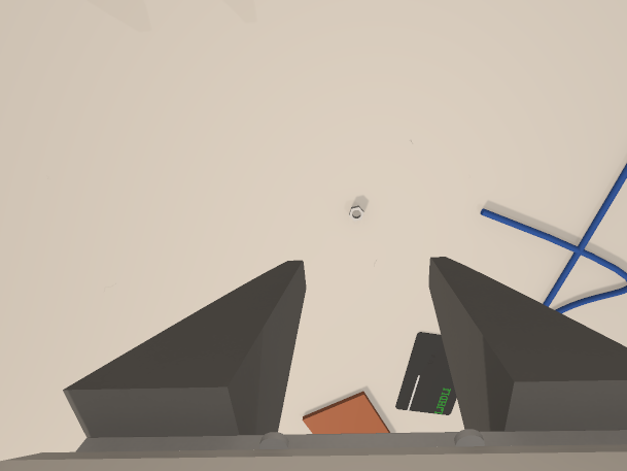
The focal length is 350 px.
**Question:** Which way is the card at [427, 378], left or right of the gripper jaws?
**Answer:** Right!

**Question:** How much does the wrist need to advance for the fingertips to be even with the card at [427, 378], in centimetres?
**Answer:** Around 11.0 centimetres to go.

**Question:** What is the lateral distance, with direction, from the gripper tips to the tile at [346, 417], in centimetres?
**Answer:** Looks like 1.6 centimetres left.

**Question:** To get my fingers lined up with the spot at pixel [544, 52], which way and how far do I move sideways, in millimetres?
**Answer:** Best guess: 113 millimetres right.

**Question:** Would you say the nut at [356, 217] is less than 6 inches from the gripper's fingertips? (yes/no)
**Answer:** yes

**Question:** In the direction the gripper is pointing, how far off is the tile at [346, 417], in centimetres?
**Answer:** I'd say 10.1 centimetres.

